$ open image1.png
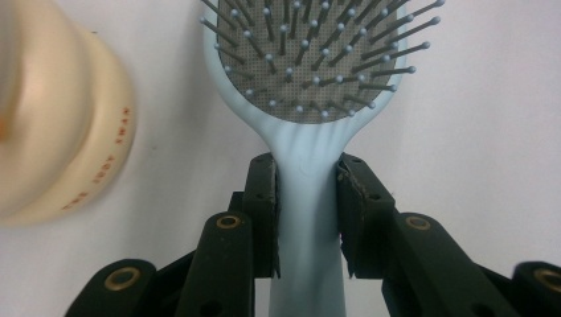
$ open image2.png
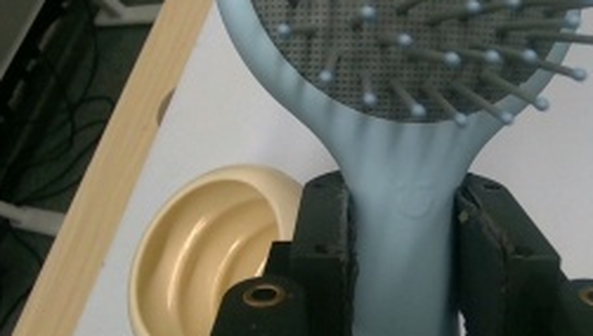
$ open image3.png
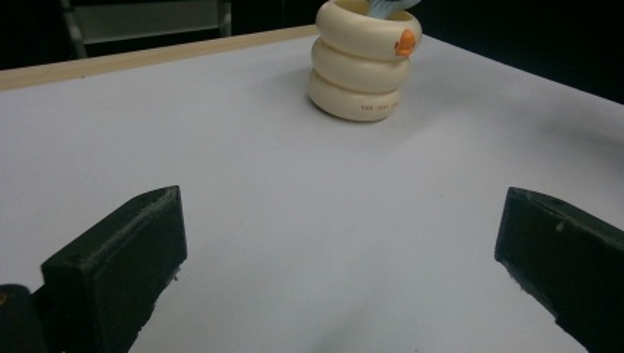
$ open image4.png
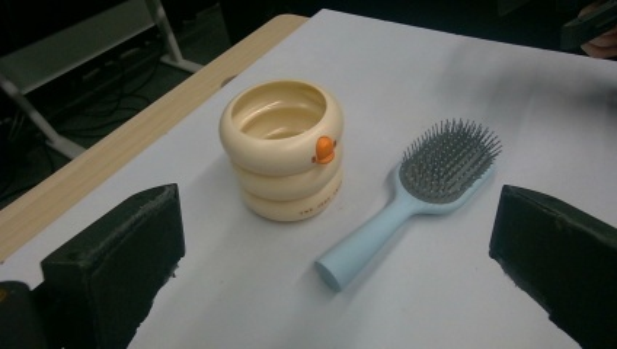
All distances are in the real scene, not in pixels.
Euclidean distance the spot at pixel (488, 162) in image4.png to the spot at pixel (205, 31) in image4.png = 88.3 inches
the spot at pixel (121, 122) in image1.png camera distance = 5.2 inches
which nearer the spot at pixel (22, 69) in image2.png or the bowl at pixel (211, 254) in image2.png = The bowl at pixel (211, 254) in image2.png
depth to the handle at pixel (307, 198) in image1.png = 3.5 inches
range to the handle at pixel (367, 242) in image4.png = 10.1 inches
